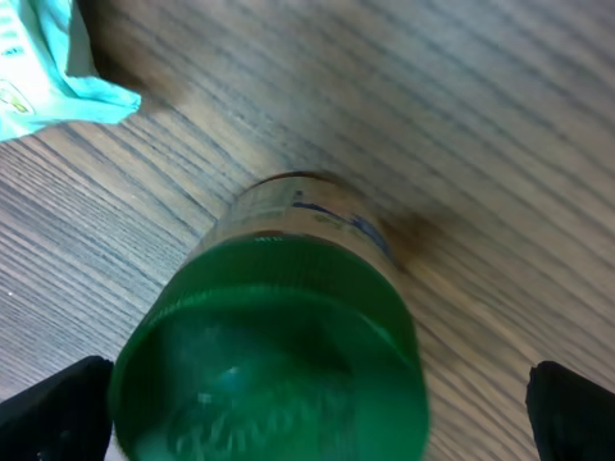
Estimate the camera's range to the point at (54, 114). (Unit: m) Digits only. 0.115
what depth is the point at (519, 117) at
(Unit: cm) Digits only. 13.9
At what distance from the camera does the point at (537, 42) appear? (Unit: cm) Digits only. 13.0
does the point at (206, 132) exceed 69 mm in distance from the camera yes
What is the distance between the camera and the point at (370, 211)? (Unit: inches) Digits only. 6.0
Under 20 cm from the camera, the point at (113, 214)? yes
